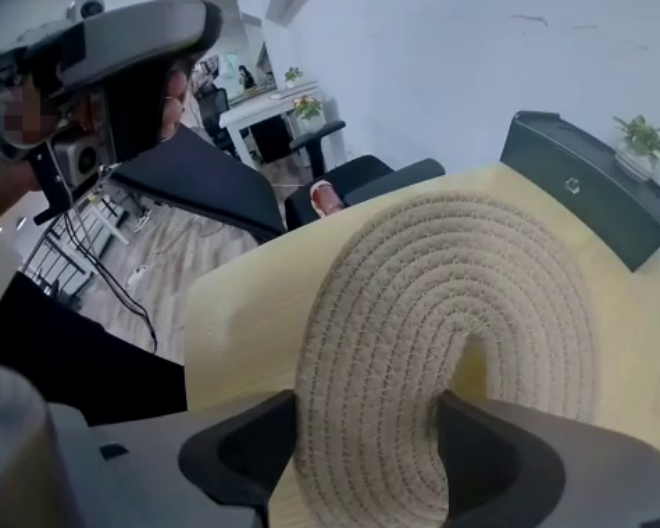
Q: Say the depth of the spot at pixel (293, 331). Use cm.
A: Depth: 18 cm.
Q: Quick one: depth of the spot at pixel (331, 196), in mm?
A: It's roughly 688 mm from the lens.
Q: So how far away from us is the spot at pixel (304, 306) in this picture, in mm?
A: 187 mm.
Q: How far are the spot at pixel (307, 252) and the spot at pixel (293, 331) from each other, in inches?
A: About 3 in apart.
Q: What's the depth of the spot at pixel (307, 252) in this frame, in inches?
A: Its depth is about 9 in.
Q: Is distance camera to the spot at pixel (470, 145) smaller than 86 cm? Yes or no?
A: yes
